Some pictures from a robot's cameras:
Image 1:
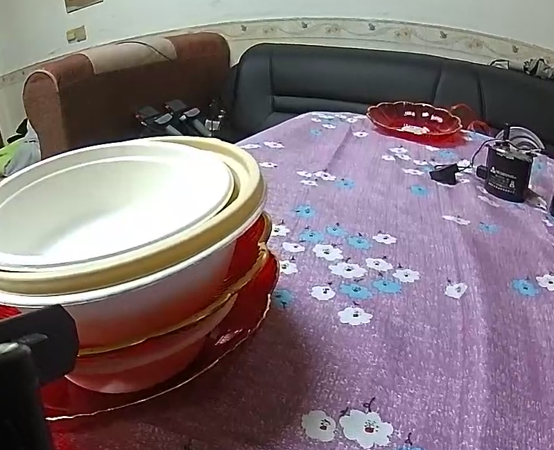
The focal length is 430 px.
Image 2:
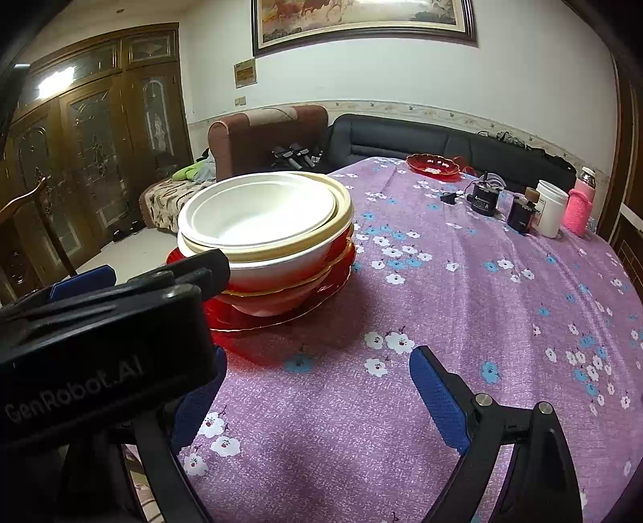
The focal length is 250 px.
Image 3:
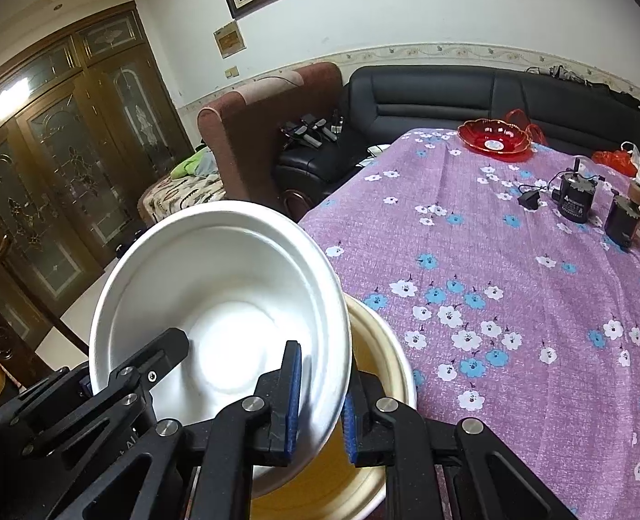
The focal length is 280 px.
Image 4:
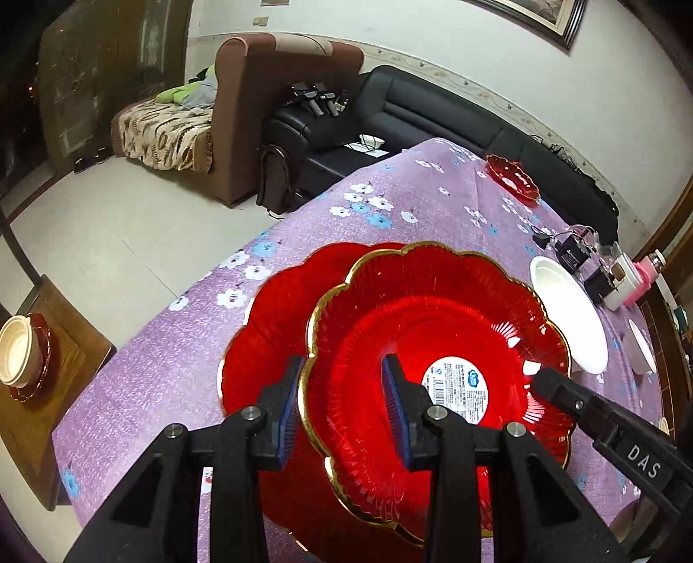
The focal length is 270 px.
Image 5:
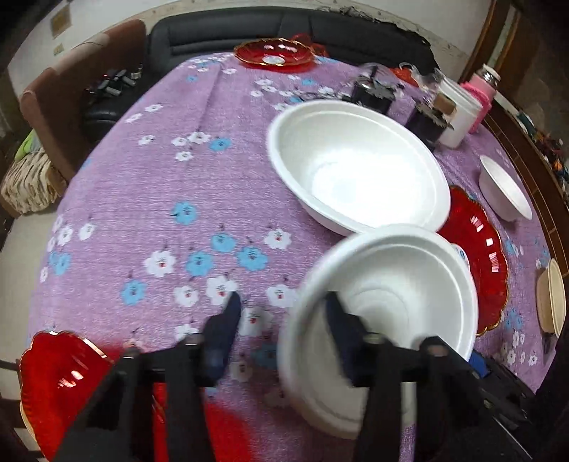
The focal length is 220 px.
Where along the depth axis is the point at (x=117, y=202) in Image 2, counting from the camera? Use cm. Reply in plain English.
From where the picture was taken, the point at (x=117, y=202) in Image 2 is about 211 centimetres away.
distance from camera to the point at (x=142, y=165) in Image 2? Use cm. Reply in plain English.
Relative to the camera, the point at (x=142, y=165) in Image 2 sits at a depth of 221 centimetres.
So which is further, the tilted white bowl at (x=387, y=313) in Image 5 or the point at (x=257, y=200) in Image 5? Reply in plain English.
Between the tilted white bowl at (x=387, y=313) in Image 5 and the point at (x=257, y=200) in Image 5, the object deeper in the scene is the point at (x=257, y=200) in Image 5.
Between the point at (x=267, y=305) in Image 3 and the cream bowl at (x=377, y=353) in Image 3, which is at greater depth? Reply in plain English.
Seen from the camera, of the point at (x=267, y=305) in Image 3 and the cream bowl at (x=377, y=353) in Image 3 the further one is the point at (x=267, y=305) in Image 3.
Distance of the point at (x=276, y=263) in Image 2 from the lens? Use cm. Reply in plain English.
In camera coordinates, the point at (x=276, y=263) in Image 2 has a depth of 15 centimetres.
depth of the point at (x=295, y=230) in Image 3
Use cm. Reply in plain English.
Along the camera's viewing axis, the point at (x=295, y=230) in Image 3 is 11 centimetres out.
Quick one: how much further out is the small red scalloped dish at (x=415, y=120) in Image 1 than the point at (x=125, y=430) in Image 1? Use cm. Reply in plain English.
Relative to the point at (x=125, y=430) in Image 1, the small red scalloped dish at (x=415, y=120) in Image 1 is further back by 56 centimetres.
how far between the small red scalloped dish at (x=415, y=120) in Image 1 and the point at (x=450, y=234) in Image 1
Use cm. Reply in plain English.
The distance of the small red scalloped dish at (x=415, y=120) in Image 1 from the point at (x=450, y=234) in Image 1 is about 43 centimetres.
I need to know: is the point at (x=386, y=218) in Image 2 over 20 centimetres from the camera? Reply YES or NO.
YES
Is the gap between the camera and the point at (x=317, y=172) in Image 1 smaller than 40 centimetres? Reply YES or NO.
NO
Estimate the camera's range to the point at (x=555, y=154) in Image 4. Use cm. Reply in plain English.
The distance between the lens and the point at (x=555, y=154) in Image 4 is 105 centimetres.
